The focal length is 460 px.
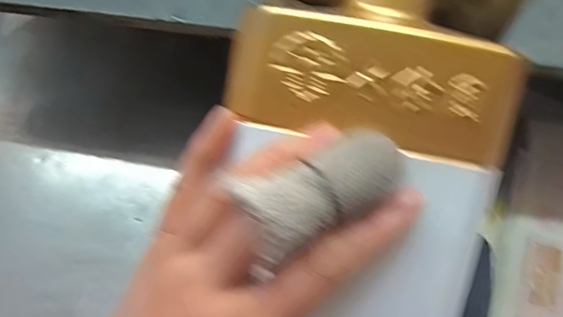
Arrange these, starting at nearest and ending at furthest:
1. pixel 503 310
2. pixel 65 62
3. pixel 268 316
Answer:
1. pixel 268 316
2. pixel 503 310
3. pixel 65 62

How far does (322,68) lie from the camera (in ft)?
0.569

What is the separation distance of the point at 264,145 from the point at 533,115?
27.0 centimetres

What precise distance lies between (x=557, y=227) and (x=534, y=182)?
37 millimetres

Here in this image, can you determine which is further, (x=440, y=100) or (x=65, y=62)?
(x=65, y=62)

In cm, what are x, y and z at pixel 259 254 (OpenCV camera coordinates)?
(-0.7, 3.1, 15.1)

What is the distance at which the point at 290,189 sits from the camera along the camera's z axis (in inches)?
6.01

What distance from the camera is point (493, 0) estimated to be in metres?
0.199

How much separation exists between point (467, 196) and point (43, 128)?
18.84 inches

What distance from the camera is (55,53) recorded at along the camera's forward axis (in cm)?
47.8

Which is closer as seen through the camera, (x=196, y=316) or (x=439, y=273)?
(x=196, y=316)

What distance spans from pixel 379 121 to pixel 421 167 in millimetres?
23

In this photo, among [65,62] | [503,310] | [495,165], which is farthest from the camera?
[65,62]

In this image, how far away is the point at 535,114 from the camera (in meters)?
0.356

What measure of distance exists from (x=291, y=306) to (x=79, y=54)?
1.432ft

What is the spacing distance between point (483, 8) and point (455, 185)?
3.31 inches

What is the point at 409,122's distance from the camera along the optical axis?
17.4 cm

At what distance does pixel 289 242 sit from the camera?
15.0 centimetres

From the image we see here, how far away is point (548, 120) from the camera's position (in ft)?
1.163

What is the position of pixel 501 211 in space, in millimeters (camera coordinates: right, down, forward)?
(172, 41, 361)

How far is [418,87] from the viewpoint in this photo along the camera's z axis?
171mm

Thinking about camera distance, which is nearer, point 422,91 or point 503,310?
point 422,91

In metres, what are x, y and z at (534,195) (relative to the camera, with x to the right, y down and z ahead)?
(0.196, 0.029, 0.357)
